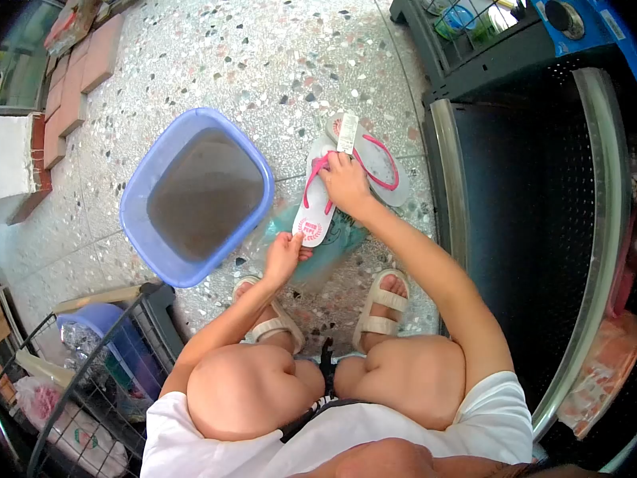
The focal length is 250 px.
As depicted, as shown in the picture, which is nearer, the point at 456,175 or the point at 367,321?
the point at 456,175

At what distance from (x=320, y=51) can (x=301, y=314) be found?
2.231 ft

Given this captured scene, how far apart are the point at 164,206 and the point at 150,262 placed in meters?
0.160

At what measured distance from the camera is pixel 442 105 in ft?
1.224

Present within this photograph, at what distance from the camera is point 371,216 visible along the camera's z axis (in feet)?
1.316

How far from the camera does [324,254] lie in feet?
1.754

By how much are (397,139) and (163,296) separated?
0.727 meters

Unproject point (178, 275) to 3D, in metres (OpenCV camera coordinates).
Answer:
(-0.327, 0.083, 0.502)

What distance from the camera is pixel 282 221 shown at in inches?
20.63

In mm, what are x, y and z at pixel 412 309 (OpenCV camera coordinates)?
(267, 200, 639)

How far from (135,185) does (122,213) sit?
0.073 metres

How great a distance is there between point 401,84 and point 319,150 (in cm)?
28.1

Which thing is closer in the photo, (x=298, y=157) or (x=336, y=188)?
(x=336, y=188)

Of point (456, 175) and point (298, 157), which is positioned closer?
point (456, 175)

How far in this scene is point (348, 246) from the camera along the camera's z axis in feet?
1.780

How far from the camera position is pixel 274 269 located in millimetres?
425

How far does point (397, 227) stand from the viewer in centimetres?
37.2

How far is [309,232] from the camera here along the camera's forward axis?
0.498 m

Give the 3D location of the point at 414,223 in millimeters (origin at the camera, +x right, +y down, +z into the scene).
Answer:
(239, -38, 576)

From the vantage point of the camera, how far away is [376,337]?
52.9 cm

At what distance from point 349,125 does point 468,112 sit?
0.878ft
